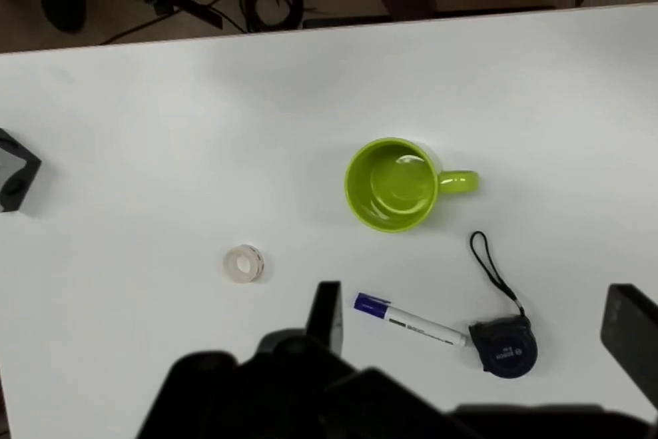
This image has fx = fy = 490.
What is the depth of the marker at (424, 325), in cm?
54.4
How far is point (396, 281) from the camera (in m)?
0.551
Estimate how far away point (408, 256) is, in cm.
54.4
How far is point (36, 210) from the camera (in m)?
0.619
